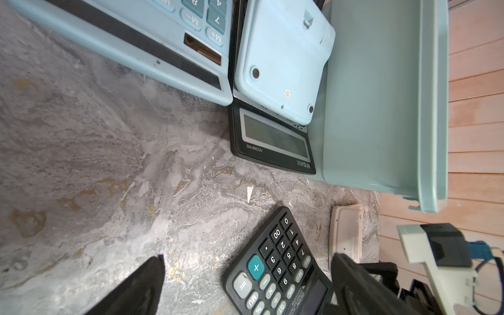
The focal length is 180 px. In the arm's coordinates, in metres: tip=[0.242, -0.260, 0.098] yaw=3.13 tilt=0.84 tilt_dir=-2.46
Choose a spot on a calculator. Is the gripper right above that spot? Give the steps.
Calculator: pixel (275, 280)
Spot straight below the gripper: (187, 223)
Offset right in the picture ~ 0.108 m
Offset up in the picture ~ -0.085 m
Picture right, in the arm's axes = (cos(yaw), sin(yaw)) = (cos(3.13), sin(3.13)) = (-1.000, 0.012)
Picture up, in the arm's axes = (-sin(yaw), cos(yaw)) = (-0.012, -1.000)
Move = offset right * picture right + offset up * picture up = 0.108 * (-1.000, 0.012) + (-0.085) * (-0.012, -1.000) = (-0.107, 0.086) m
New position = tip + move = (0.242, -0.260) + (-0.107, 0.086) = (0.135, -0.174) m
Length of the move = sqrt((-0.107)**2 + 0.086**2) = 0.137 m
Lined up (within 0.02 m)? 0.137 >= 0.02, so no
